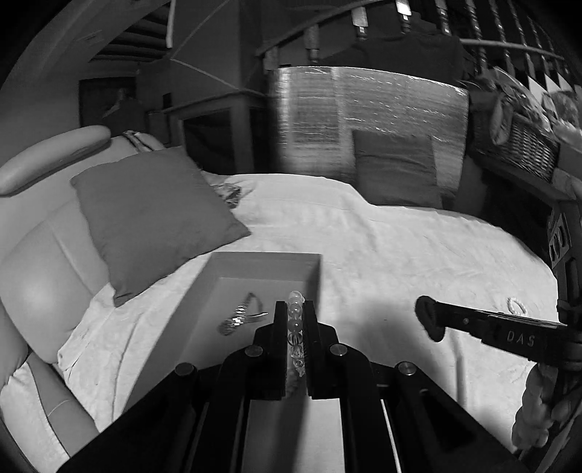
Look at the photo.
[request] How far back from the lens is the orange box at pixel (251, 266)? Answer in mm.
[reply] 395 mm
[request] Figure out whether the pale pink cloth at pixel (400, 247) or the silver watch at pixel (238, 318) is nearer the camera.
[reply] The silver watch
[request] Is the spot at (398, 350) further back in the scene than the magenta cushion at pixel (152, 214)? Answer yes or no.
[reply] No
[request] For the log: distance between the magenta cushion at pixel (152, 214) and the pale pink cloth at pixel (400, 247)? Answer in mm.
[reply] 576 mm
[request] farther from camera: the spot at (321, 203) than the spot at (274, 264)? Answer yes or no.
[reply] Yes
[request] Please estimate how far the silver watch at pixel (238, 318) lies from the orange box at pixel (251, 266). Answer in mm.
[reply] 105 mm
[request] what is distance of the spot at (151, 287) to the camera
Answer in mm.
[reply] 409 mm
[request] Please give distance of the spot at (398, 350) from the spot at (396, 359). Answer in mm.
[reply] 15 mm
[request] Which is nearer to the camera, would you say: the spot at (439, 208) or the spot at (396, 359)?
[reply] The spot at (396, 359)
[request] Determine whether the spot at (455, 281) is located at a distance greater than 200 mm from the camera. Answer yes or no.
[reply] Yes
